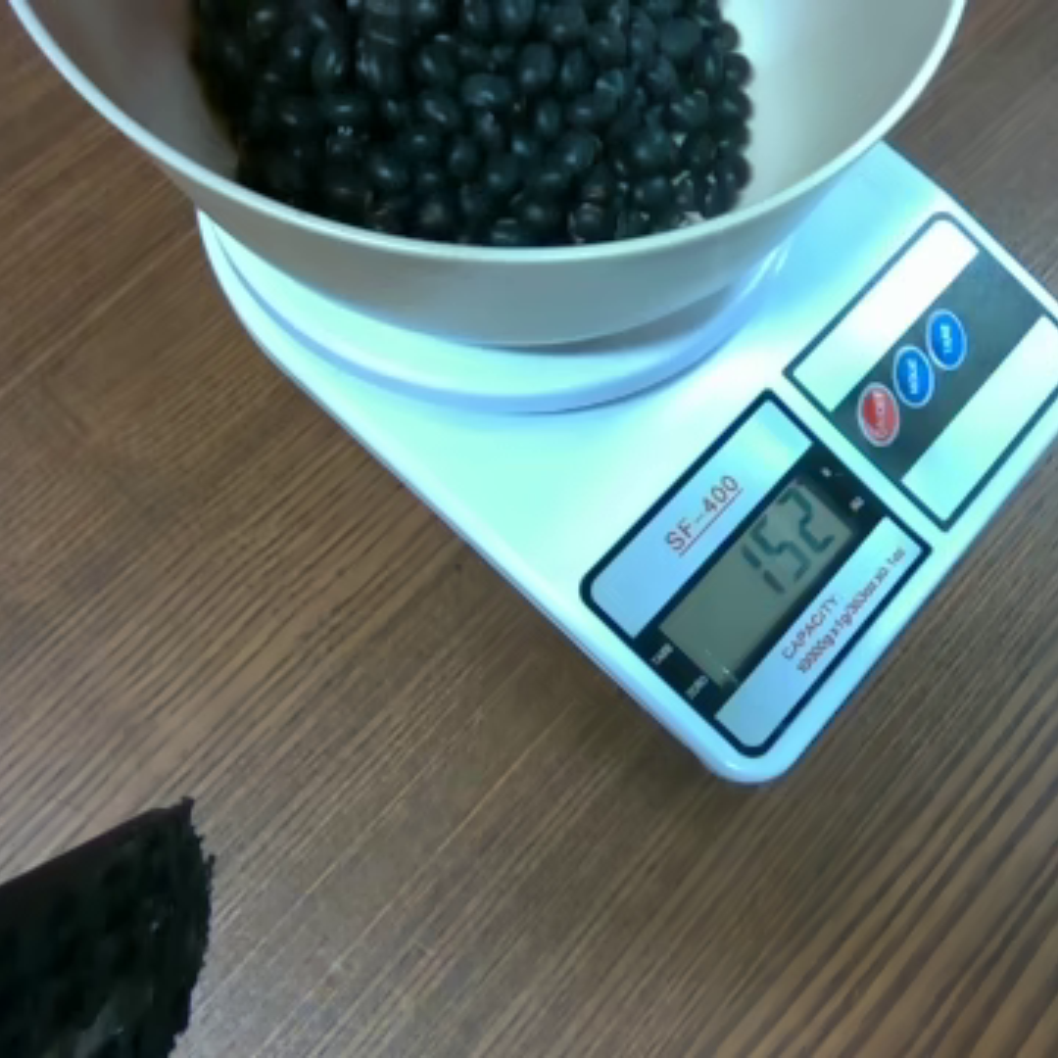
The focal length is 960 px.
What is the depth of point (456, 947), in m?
0.21
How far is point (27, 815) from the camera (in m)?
0.20
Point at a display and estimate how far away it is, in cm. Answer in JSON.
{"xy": [771, 568], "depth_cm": 22.1}
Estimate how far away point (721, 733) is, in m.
0.21
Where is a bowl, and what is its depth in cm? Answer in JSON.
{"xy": [841, 54], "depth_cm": 20.5}
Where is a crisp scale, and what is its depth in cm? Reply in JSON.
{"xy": [733, 474], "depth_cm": 22.3}
